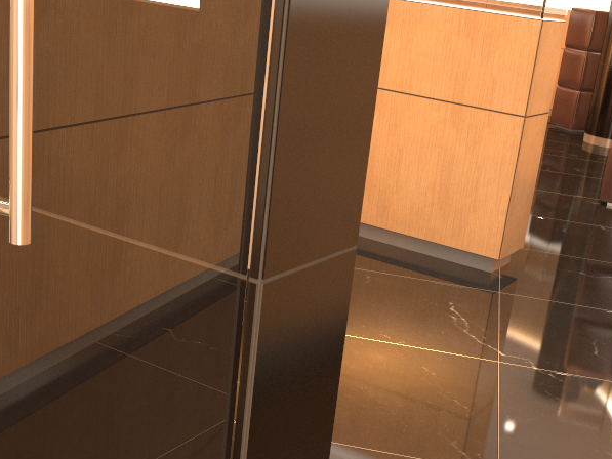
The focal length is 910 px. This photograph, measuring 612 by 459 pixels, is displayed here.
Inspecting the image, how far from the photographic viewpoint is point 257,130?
1785 millimetres

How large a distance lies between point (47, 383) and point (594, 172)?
826 centimetres

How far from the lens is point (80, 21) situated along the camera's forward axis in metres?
1.21

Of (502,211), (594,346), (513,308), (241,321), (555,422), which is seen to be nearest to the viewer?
(241,321)

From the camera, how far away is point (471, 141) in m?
5.16

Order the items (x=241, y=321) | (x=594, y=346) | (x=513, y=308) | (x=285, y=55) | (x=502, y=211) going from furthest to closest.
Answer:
(x=502, y=211) > (x=513, y=308) > (x=594, y=346) > (x=241, y=321) > (x=285, y=55)

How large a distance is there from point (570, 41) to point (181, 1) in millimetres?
10801

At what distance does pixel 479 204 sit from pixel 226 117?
3723 millimetres

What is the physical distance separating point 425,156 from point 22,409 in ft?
14.0

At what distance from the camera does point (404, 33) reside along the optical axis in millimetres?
5269

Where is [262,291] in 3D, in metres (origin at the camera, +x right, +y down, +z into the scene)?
(-0.09, 0.13, 1.89)

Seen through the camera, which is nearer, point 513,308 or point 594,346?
point 594,346

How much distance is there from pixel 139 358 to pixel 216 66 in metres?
0.51

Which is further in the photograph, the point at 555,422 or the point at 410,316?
the point at 410,316

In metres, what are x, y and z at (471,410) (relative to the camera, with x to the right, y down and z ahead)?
(0.65, 0.71, 3.50)

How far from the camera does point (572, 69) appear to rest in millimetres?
11399

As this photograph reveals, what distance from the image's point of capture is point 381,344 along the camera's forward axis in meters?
4.05

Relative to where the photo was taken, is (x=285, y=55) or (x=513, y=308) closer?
(x=285, y=55)

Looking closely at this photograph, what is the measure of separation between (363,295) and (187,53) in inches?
129

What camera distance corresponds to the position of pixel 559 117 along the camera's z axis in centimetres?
1164

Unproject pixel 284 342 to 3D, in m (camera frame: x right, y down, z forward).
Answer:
(-0.05, 0.25, 2.02)

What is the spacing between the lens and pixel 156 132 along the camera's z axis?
4.71 feet

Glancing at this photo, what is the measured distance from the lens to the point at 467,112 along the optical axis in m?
5.14
